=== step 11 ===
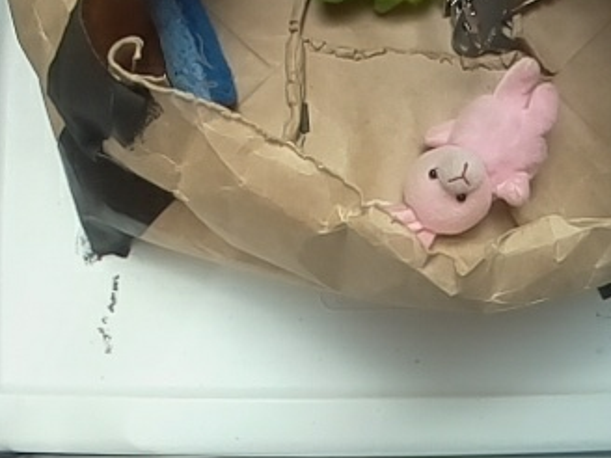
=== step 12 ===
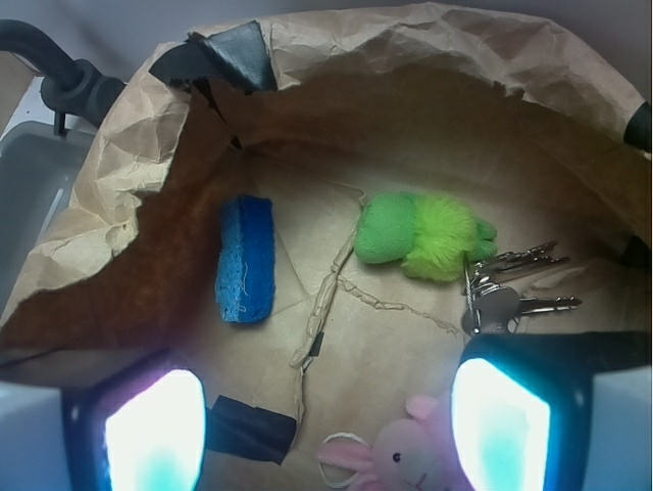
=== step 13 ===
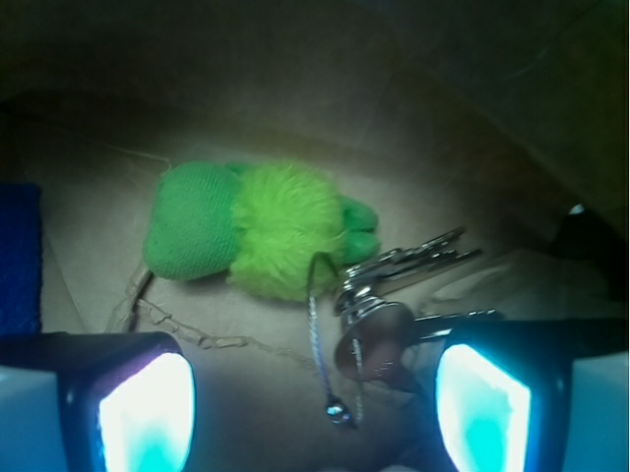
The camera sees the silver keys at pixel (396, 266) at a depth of eleven centimetres.
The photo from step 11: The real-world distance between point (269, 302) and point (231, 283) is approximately two centimetres.
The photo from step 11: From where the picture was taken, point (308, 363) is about twenty-seven centimetres away.
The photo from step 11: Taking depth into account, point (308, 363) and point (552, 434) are eleven centimetres apart.
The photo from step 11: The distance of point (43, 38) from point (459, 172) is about sixteen centimetres.
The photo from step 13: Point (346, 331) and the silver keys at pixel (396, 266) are three centimetres apart.
